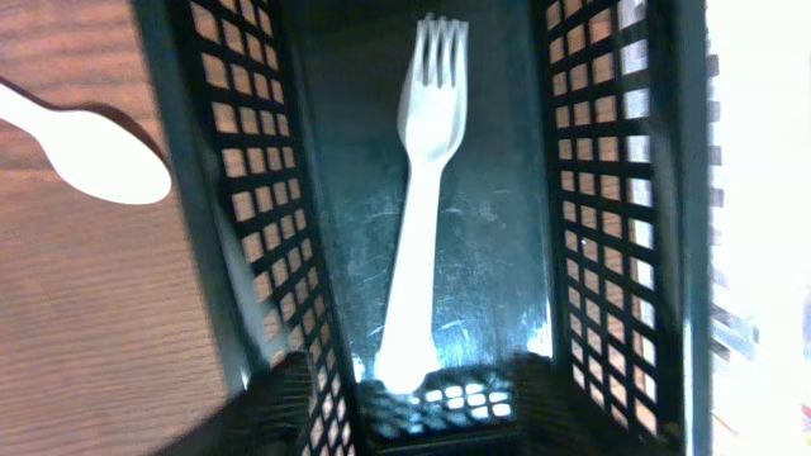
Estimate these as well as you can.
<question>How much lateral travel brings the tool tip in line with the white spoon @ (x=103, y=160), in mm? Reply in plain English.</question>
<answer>The lateral move that lines the hand up with the white spoon @ (x=103, y=160) is 134 mm left.</answer>
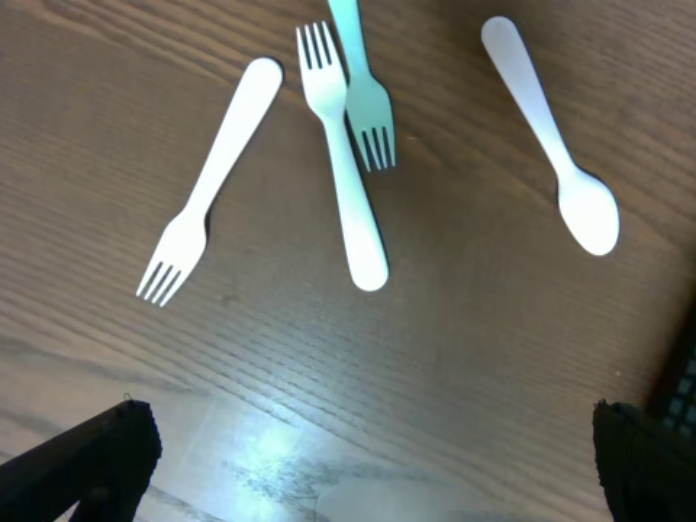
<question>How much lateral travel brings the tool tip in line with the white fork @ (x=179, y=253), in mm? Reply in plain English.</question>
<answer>The lateral move that lines the hand up with the white fork @ (x=179, y=253) is 115 mm left.</answer>
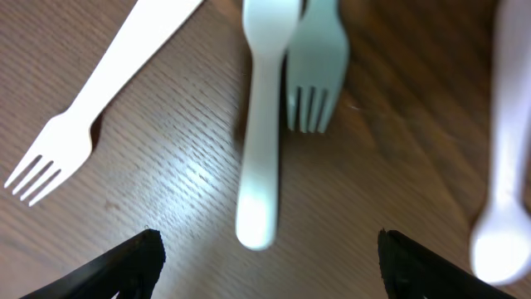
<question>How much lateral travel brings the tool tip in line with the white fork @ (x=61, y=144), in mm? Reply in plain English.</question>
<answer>The lateral move that lines the hand up with the white fork @ (x=61, y=144) is 112 mm left.</answer>
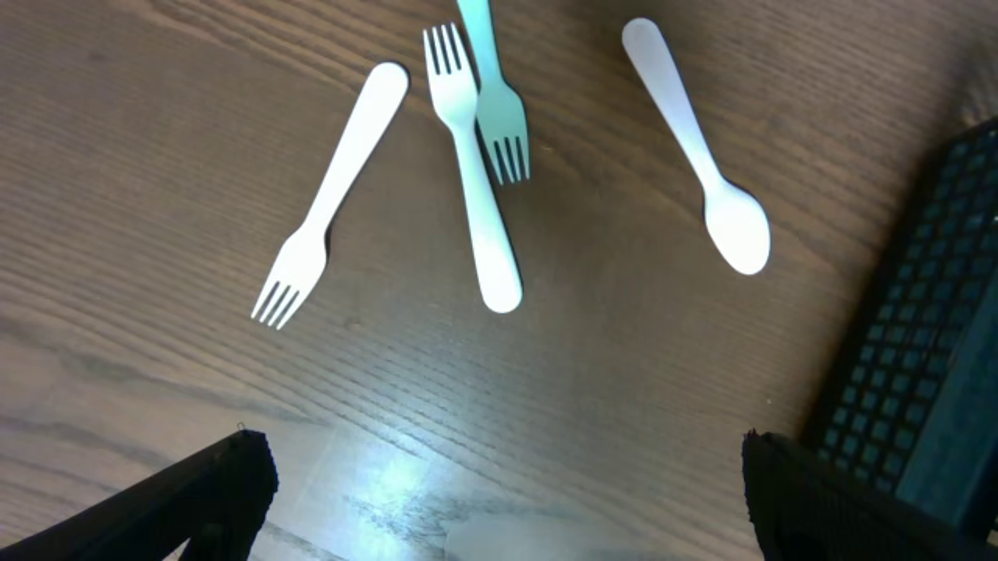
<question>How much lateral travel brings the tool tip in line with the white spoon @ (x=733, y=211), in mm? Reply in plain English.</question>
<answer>The lateral move that lines the hand up with the white spoon @ (x=733, y=211) is 131 mm right.</answer>
